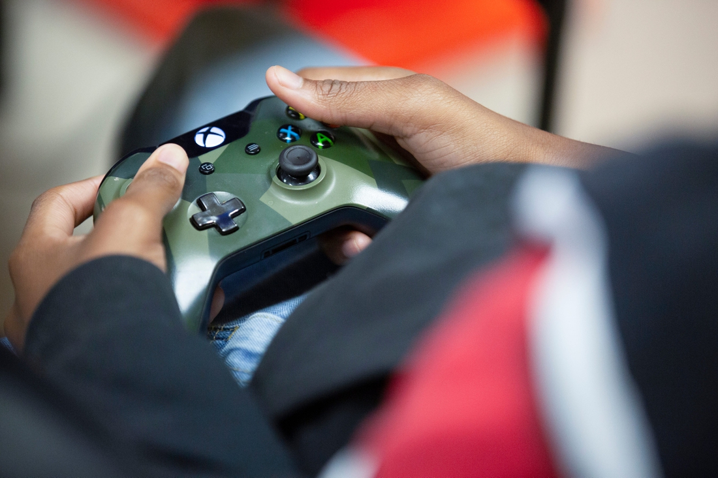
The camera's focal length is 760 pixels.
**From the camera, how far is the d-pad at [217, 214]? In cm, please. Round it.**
roughly 32 centimeters

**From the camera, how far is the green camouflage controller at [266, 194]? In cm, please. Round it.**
roughly 33 centimeters

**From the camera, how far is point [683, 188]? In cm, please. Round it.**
roughly 21 centimeters

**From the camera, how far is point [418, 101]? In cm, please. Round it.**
roughly 36 centimeters

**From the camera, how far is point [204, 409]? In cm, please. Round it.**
roughly 23 centimeters

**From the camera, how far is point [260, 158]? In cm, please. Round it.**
roughly 34 centimeters

